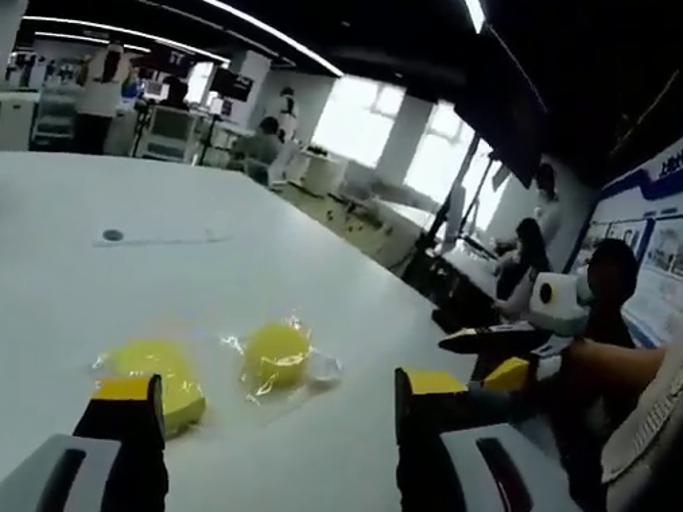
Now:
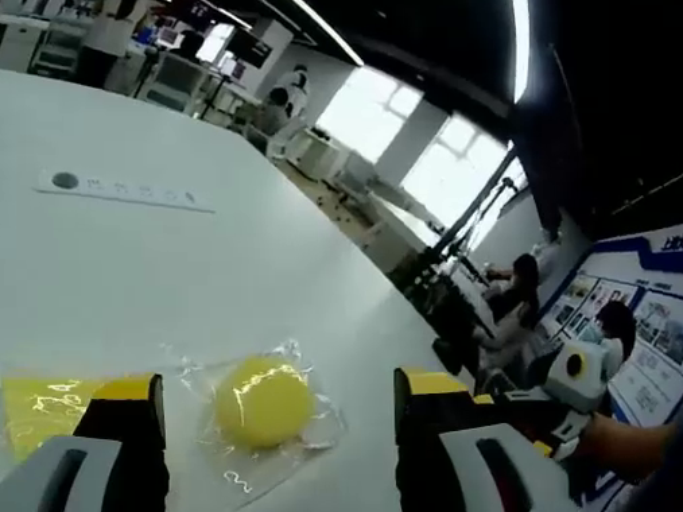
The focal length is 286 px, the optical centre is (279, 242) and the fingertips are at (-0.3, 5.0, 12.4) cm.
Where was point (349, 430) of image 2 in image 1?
[351, 375]
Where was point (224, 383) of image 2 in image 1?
[250, 345]
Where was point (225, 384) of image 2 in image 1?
[251, 346]
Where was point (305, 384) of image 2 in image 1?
[308, 341]
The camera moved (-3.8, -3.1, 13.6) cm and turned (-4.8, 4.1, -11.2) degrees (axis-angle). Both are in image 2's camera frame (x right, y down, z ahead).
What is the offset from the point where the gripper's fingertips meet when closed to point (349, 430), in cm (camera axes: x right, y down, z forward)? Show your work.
Same point in image 1: (351, 375)
Lens distortion: too large to triangulate
Estimated depth ≈ 25.5 cm
Right of the camera ≈ 7.6 cm
Down from the camera ≈ 20.4 cm
From the fingertips = (right, down, depth) - fingertips = (7.6, 20.4, 25.5) - (-0.3, 5.0, 12.4) = (7.9, 15.4, 13.1) cm
Between the fingers? no
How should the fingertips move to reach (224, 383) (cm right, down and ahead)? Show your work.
Same point in image 1: (250, 345)
Lens distortion: too large to triangulate
Estimated depth ≈ 20.2 cm
Right of the camera ≈ -4.4 cm
Down from the camera ≈ 11.0 cm
From the fingertips = (right, down, depth) - fingertips = (-4.4, 11.0, 20.2) - (-0.3, 5.0, 12.4) = (-4.1, 6.0, 7.8) cm
Between the fingers? no
